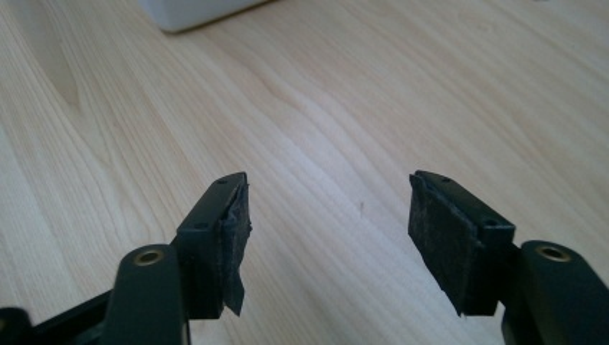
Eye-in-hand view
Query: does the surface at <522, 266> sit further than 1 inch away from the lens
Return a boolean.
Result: True
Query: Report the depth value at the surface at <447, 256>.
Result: ~0.080 meters.
